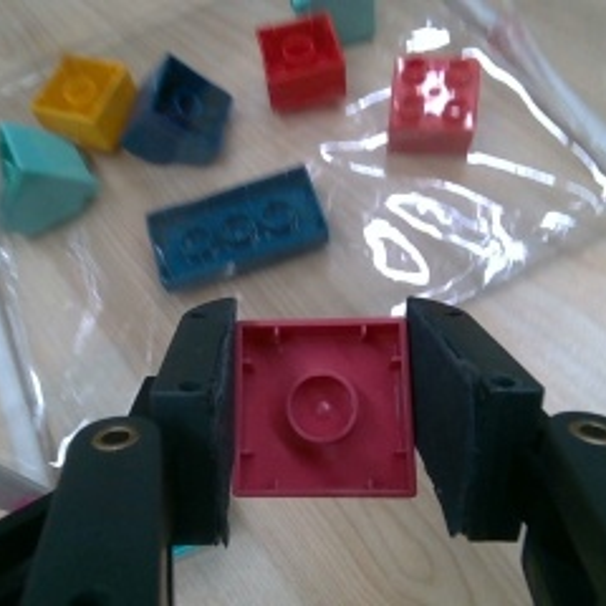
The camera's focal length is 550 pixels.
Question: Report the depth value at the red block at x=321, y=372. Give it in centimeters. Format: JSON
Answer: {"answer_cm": 9.4}

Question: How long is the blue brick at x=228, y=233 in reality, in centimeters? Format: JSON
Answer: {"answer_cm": 6.3}

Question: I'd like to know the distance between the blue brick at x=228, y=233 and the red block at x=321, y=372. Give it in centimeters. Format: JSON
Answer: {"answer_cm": 12.0}

